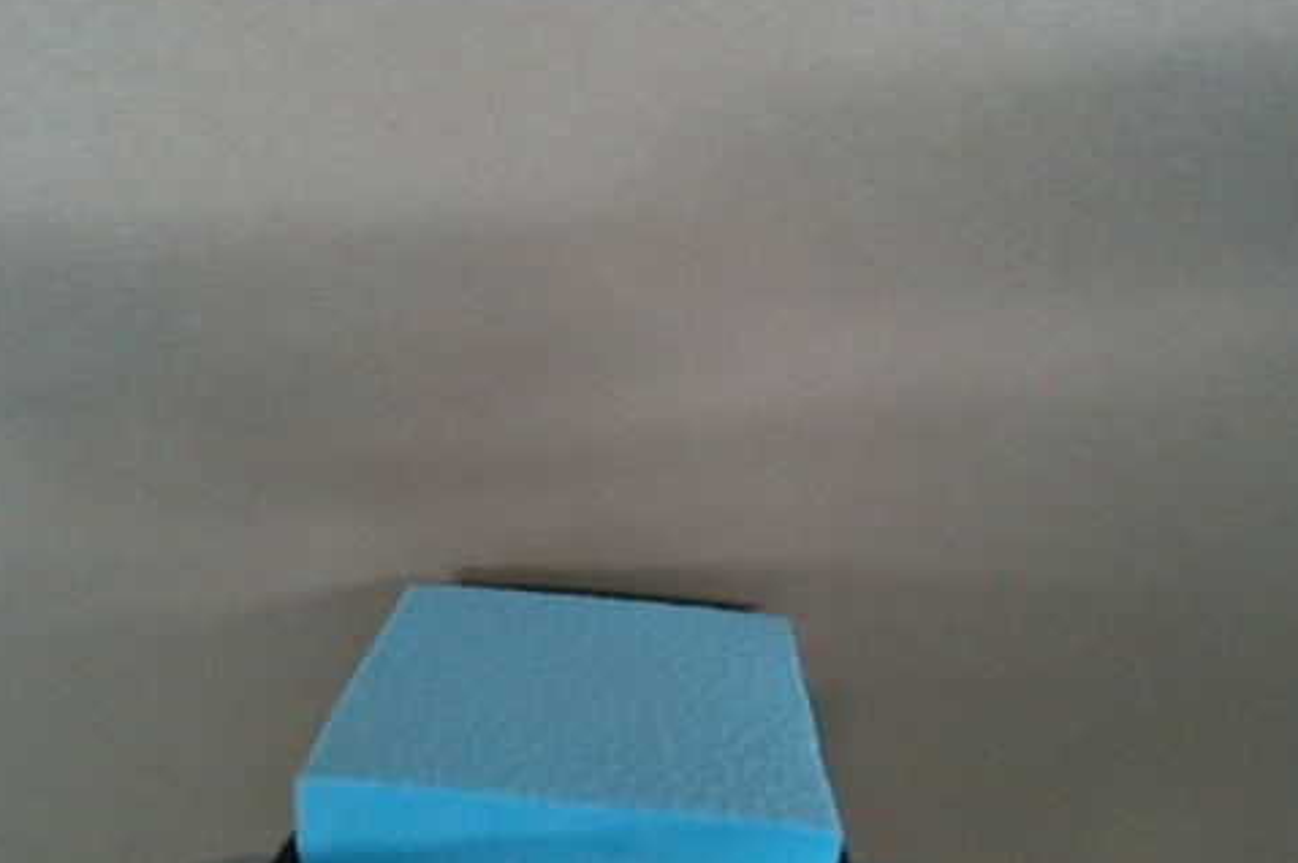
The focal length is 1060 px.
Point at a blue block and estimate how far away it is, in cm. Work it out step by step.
Position in the image: (571, 826)
Edges: (300, 838), (840, 838)
Size in the image = 840 - 300 = 540 px
Actual size ≈ 5.8 cm
Depth = focal length · actual size / size in the image = 1060 · 5.8 / 540 = 11.4 cm
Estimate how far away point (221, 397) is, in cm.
15.1
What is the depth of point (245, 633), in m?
0.16
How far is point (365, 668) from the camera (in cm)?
13.3
